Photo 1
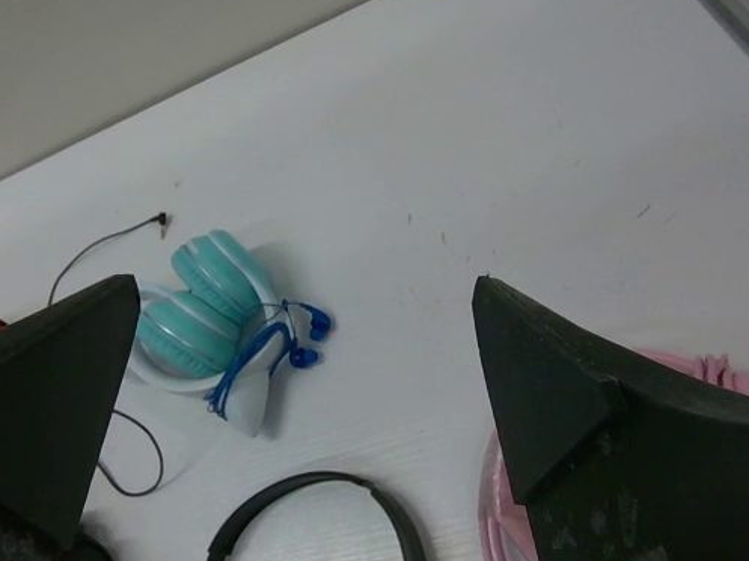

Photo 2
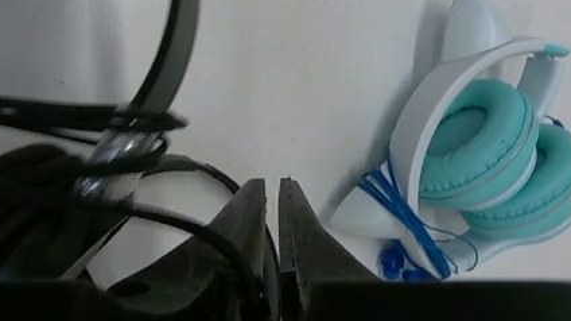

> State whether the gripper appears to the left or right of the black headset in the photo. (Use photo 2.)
right
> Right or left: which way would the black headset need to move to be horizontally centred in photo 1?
right
